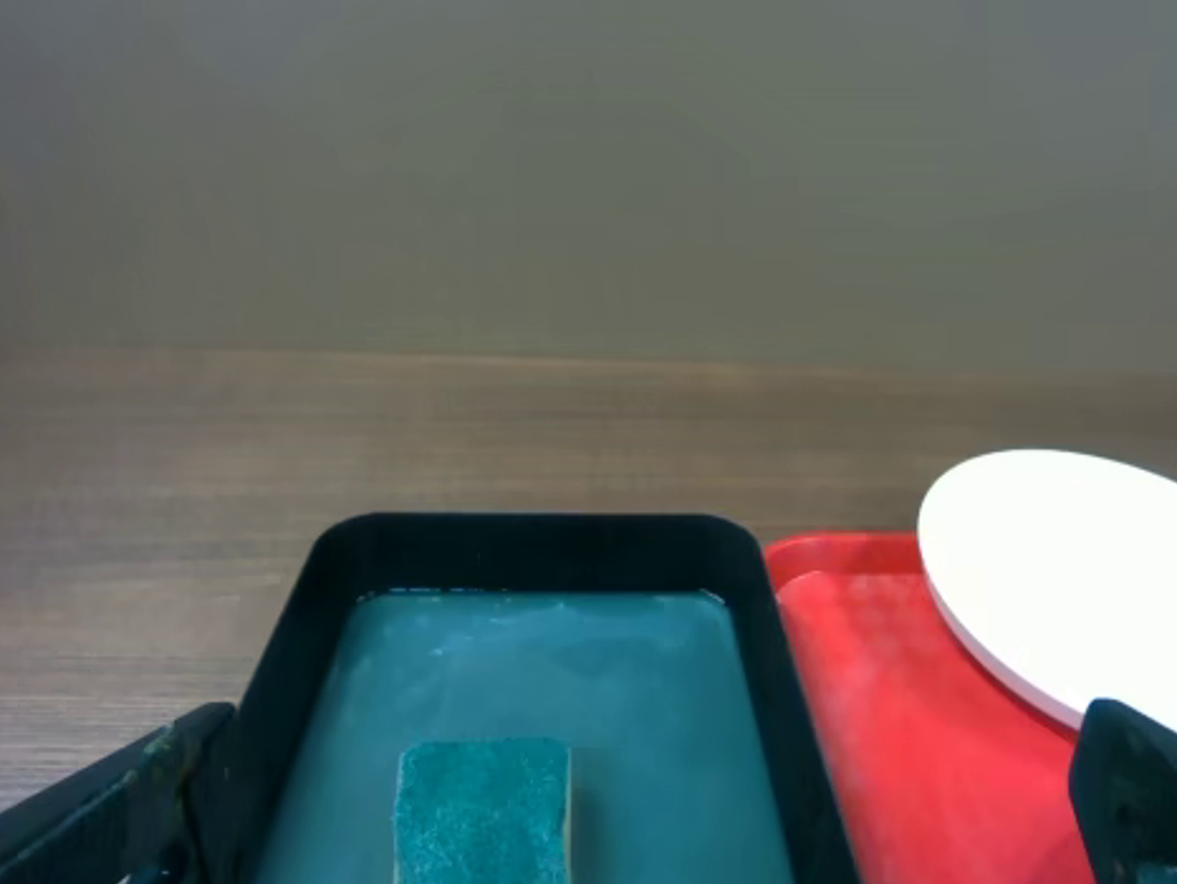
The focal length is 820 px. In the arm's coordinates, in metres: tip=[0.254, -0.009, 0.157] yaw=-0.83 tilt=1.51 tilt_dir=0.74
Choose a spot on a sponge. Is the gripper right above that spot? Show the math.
Sponge: at (483, 814)
Where the gripper would land: below the picture
Gap right in the picture ≈ -0.045 m
Gap up in the picture ≈ 0.093 m
Picture right, in the arm's axes = (cos(yaw), sin(yaw)) = (cos(-0.83), sin(-0.83)) = (0.675, -0.738)
Picture up, in the arm's axes = (-sin(yaw), cos(yaw)) = (0.738, 0.675)
Move = gap right × picture right + gap up × picture up = -0.045 × (0.675, -0.738) + 0.093 × (0.738, 0.675) = (0.038, 0.096) m
Goal = tip + move = (0.254, -0.009) + (0.038, 0.096) = (0.292, 0.087) m
Distance to move = √(0.038² + 0.096²) = 0.103 m
Lined up (within 0.02 m)? 0.103 ≥ 0.02, so no
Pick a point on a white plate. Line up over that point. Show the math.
White plate: at (1132, 594)
Where the gripper would land: below the picture
Gap right in the picture ≈ 0.234 m
Gap up in the picture ≈ 0.241 m
Picture right, in the arm's axes = (cos(yaw), sin(yaw)) = (cos(-0.83), sin(-0.83)) = (0.675, -0.738)
Picture up, in the arm's axes = (-sin(yaw), cos(yaw)) = (0.738, 0.675)
Move = gap right × picture right + gap up × picture up = 0.234 × (0.675, -0.738) + 0.241 × (0.738, 0.675) = (0.336, -0.010) m
Goal = tip + move = (0.254, -0.009) + (0.336, -0.010) = (0.590, -0.019) m
Distance to move = √(0.336² + (-0.010)²) = 0.336 m
Lined up before moving (within 0.02 m)? 0.336 ≥ 0.02, so no
